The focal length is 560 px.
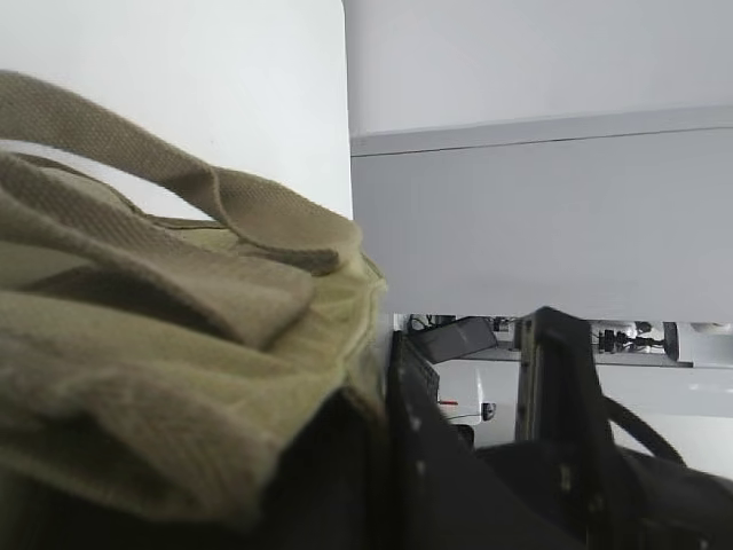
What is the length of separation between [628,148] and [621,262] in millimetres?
194

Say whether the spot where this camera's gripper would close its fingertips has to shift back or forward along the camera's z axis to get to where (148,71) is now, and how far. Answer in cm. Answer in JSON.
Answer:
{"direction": "forward", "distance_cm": 24.2}

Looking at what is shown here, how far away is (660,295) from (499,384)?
67.3cm

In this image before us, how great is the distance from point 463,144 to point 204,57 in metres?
0.702

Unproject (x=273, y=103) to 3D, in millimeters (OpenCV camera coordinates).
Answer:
(-85, -139, 516)

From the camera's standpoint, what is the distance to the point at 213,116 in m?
0.427

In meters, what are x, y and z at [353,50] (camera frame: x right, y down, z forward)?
(-0.017, -0.259, 0.715)

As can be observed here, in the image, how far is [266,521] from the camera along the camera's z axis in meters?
0.065

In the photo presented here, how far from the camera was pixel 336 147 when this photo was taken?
655mm

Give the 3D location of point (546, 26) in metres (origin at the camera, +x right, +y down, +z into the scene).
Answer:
(0.205, -0.260, 0.646)

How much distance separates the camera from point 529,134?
998 millimetres

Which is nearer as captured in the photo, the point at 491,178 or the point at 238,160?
the point at 238,160

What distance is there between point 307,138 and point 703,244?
2.352 ft

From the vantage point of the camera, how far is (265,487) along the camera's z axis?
7.3 cm

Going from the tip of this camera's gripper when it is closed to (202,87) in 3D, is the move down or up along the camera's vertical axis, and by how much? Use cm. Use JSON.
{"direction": "up", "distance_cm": 15.8}

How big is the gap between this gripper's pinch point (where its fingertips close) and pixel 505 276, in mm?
970

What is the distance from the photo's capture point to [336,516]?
0.067 metres

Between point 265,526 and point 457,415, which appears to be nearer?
point 265,526

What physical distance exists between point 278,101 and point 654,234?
0.720 metres

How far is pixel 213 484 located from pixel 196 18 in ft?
1.332

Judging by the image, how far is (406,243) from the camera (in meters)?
1.115

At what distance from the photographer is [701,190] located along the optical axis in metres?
0.925

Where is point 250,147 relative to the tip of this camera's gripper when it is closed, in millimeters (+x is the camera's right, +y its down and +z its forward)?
(-101, -127, 356)

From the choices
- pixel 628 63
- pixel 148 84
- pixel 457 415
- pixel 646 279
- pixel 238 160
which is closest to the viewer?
pixel 148 84

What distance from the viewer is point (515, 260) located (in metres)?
1.045

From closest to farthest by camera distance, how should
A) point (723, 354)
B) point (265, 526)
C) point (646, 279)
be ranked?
point (265, 526) < point (646, 279) < point (723, 354)
